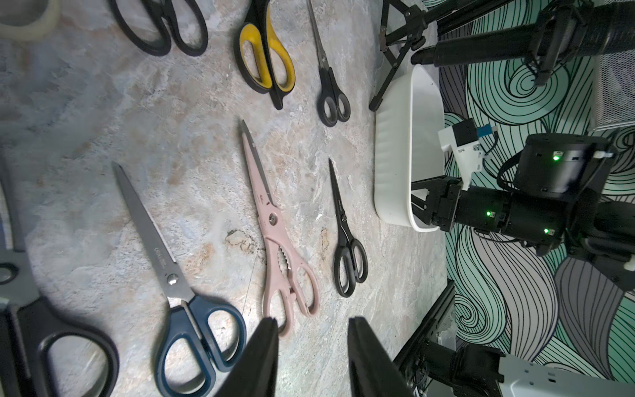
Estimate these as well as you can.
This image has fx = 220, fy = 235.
Q1. Robot, how far forward along the approach axis is the pink scissors at (270,215) from your fingertips in cm? Just the number.
A1. 12.6

Q2. Give the horizontal offset in the image from the fingertips to the pink scissors at (270,215). Use cm.
A2. left: 4.2

Q3. In a straight line, how far is the white rounded plastic storage box at (408,121) from the fingertips in cm? Just the number.
A3. 30.2

Q4. How much left-right adjustment before the fingers are lined up with the navy-handled scissors at (184,301) in cm?
A4. left: 9.8

